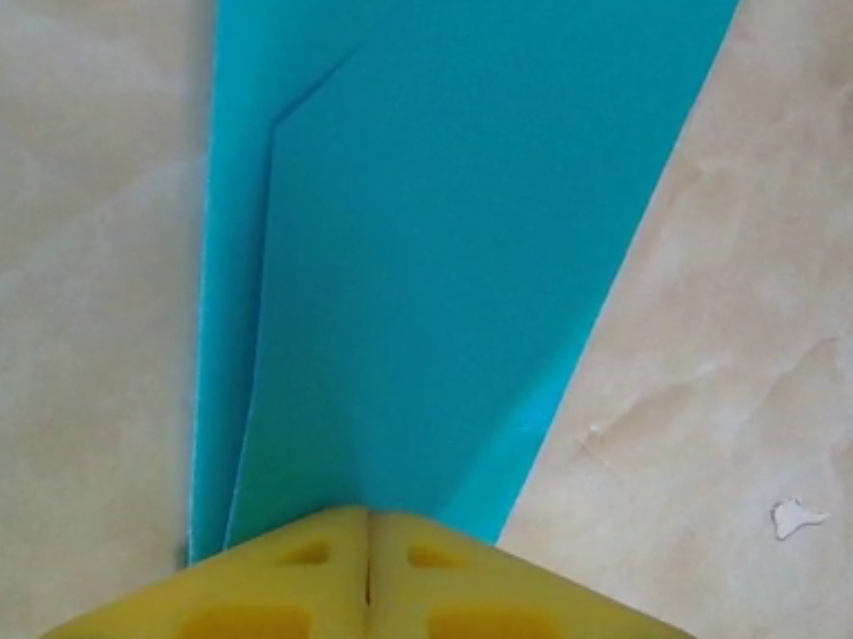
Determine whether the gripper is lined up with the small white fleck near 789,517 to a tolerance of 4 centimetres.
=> No
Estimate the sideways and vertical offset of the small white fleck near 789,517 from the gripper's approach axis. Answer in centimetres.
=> right by 7.0 / down by 3.3
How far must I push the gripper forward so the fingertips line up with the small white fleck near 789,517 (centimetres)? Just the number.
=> 4.0
